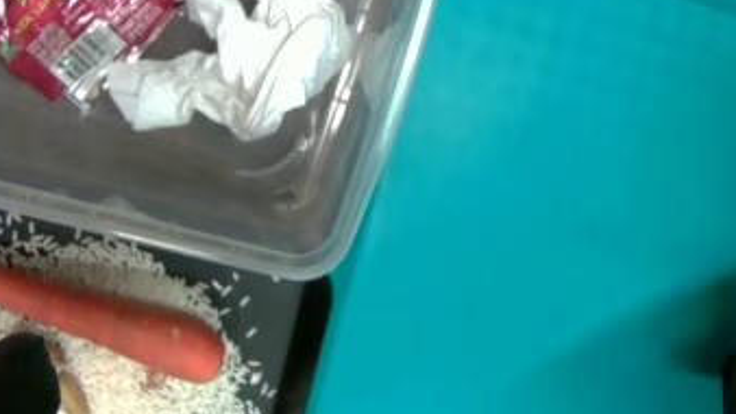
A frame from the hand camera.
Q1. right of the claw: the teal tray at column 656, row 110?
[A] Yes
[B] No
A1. A

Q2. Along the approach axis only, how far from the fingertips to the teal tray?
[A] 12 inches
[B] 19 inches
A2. A

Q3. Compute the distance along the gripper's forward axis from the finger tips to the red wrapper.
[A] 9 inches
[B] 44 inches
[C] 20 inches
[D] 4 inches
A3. A

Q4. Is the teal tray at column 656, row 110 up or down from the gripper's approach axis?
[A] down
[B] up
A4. A

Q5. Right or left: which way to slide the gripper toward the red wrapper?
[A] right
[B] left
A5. B

